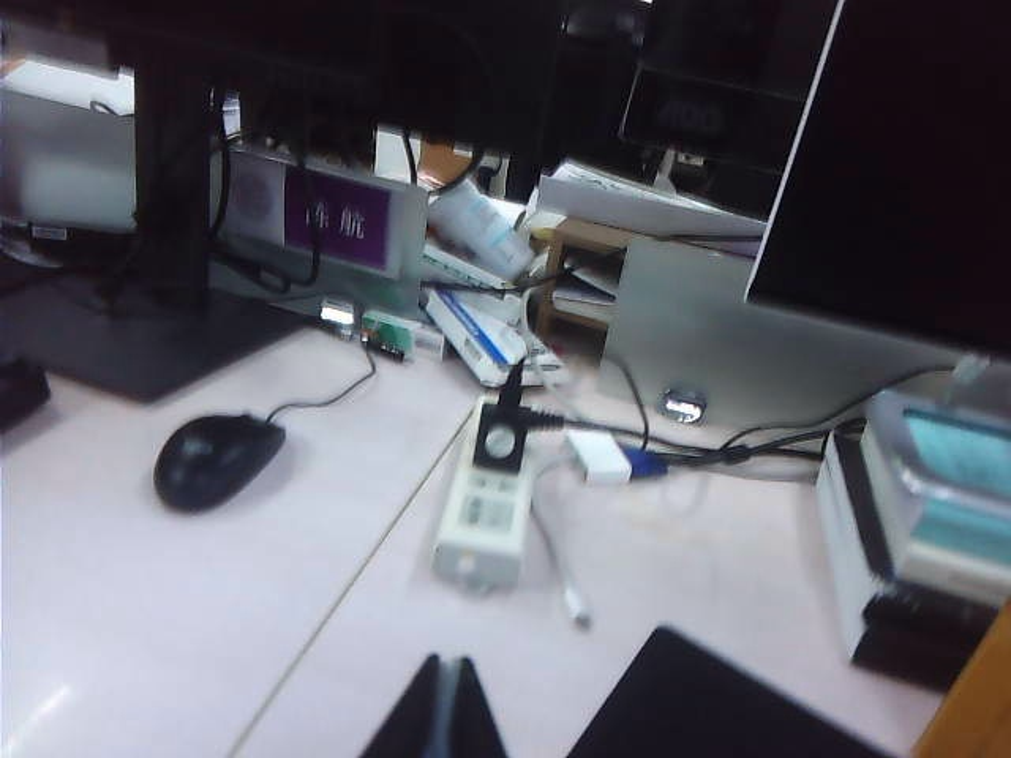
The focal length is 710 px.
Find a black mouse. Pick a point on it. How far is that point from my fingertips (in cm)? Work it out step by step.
Where the fingertips would meet: pixel (448, 668), depth ≈ 9.5 cm
Black mouse: pixel (212, 457), depth ≈ 49.2 cm
Forward = object depth − fingertip depth = 49.2 − 9.5 = 39.7 cm
Right of the fingertips ≈ -20.0 cm
Down from the fingertips ≈ 1.4 cm
Distance = √(forward² + right² + down²) = √(39.7² + (-20.0)² + 1.4²) = 44.5 cm
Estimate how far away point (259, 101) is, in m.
0.750
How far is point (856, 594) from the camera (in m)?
0.472
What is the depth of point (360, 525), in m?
0.500
